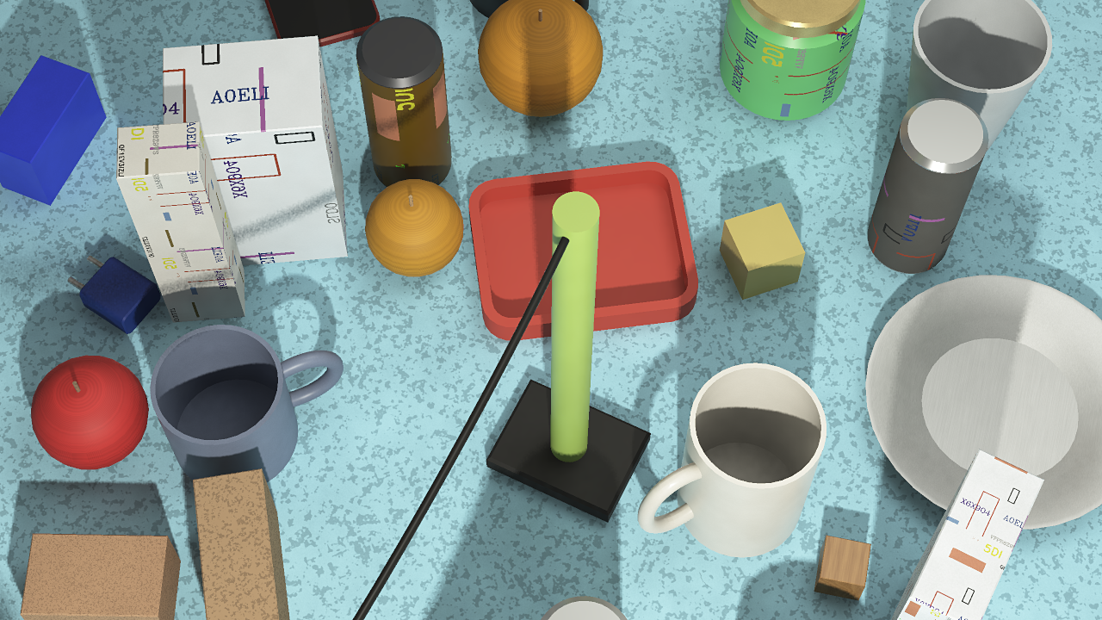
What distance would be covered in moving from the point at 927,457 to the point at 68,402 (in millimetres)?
522

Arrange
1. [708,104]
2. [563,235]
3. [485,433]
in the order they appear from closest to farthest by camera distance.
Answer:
[563,235] < [485,433] < [708,104]

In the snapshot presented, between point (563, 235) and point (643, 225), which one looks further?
point (643, 225)

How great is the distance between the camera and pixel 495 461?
1.14 m

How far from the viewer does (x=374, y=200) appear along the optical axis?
3.909ft

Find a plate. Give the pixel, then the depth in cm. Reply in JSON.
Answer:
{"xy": [993, 390], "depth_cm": 117.3}

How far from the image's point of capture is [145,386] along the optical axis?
3.862 feet

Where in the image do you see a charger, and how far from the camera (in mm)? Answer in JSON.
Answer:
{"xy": [118, 294], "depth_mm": 1182}

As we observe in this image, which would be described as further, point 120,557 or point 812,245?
point 812,245

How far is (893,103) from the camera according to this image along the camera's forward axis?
1.28m

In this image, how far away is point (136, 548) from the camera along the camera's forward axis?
1.08m

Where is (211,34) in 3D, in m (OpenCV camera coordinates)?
(-0.238, -0.193, 1.301)

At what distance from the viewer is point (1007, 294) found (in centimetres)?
119.1

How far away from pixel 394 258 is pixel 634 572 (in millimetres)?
248

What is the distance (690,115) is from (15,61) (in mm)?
470

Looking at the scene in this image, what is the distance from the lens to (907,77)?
1287 millimetres

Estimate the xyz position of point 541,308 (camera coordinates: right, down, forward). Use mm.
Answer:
(-6, -1, 1200)

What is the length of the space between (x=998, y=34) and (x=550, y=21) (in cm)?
29.5

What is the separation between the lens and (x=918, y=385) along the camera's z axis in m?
1.17
